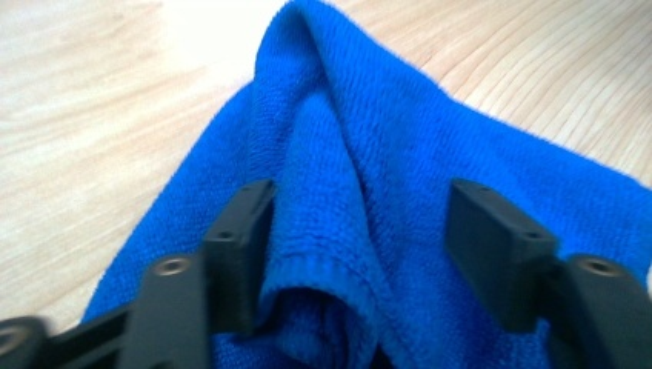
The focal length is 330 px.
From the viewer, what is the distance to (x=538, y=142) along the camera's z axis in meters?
0.135

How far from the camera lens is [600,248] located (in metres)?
0.101

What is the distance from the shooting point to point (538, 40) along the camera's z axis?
200 mm

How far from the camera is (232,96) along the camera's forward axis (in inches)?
6.32

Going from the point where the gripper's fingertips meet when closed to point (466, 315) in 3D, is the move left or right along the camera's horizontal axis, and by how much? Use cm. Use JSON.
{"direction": "right", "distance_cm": 2.8}

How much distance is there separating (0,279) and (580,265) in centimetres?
17.0

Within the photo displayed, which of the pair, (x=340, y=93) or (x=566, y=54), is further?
(x=566, y=54)

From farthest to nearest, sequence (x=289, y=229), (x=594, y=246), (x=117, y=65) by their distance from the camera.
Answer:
1. (x=117, y=65)
2. (x=594, y=246)
3. (x=289, y=229)

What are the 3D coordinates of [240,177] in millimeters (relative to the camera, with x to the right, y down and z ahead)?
(-31, -3, 119)

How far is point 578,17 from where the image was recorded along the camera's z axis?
0.215 m

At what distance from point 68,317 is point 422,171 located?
0.126 m

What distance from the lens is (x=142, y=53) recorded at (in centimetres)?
18.5

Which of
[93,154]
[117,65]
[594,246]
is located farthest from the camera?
[117,65]

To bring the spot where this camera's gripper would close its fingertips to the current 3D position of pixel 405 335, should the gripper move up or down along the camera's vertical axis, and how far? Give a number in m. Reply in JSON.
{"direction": "down", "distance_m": 0.030}

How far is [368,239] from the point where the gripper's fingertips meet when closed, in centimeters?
3.0

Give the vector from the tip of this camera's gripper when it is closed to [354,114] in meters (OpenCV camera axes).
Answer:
(-0.001, -0.030, -0.008)

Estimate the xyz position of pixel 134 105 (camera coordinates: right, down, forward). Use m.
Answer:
(-0.094, -0.039, 0.163)

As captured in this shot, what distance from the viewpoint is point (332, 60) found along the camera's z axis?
0.384 feet

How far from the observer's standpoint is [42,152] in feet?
0.478

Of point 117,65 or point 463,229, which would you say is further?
point 117,65

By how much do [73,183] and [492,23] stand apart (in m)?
0.243

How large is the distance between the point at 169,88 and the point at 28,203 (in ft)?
0.257

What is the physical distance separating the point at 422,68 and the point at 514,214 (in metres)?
0.128

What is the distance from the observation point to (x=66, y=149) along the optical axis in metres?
0.147

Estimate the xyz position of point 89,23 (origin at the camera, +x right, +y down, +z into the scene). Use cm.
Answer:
(-14.2, -9.7, 19.9)

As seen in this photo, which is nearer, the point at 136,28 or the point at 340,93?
the point at 340,93
